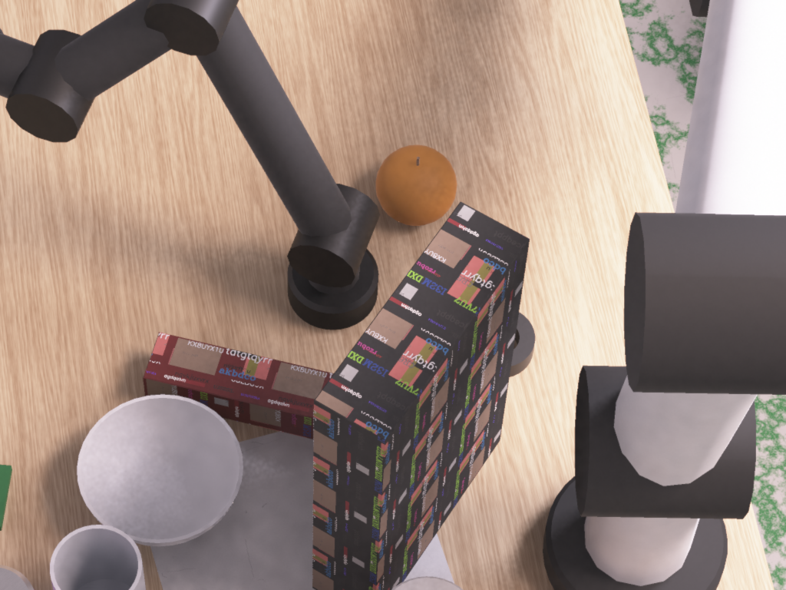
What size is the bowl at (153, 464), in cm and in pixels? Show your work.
Actual size ≈ 12.7 cm
Endpoints: (90, 430), (230, 506)
Size in the image = √((230 − 90)² + (506 − 430)²) = 159 px
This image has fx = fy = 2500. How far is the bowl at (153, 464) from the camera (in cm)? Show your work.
Distance from the camera = focal length × actual size ÷ size in the image = 2500 × 12.7 ÷ 159 = 199.7 cm
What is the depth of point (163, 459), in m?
2.019
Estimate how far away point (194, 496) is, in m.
2.003
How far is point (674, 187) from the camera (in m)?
3.223
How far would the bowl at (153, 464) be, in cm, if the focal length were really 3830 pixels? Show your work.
Distance from the camera = focal length × actual size ÷ size in the image = 3830 × 12.7 ÷ 159 = 305.9 cm
